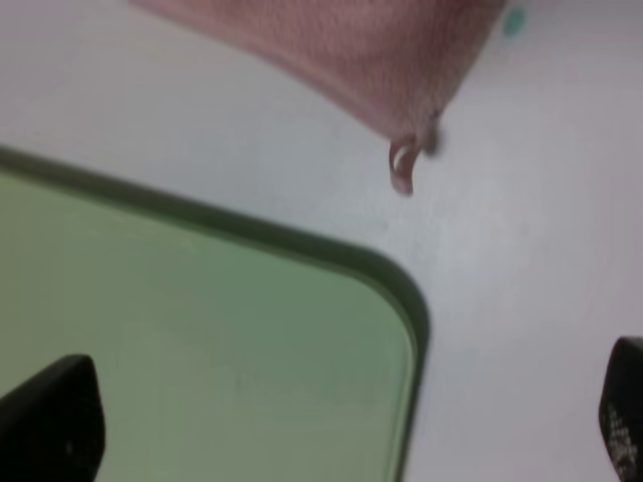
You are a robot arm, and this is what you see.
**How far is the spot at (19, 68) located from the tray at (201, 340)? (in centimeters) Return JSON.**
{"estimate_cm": 15.7}

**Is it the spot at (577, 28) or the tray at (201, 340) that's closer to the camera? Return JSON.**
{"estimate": "spot at (577, 28)"}

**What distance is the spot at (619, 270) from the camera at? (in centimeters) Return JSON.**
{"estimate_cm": 22.6}

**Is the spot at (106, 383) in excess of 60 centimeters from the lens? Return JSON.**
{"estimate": false}

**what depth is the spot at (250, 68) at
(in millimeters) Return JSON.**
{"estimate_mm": 247}

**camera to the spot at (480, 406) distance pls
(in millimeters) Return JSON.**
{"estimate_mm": 271}

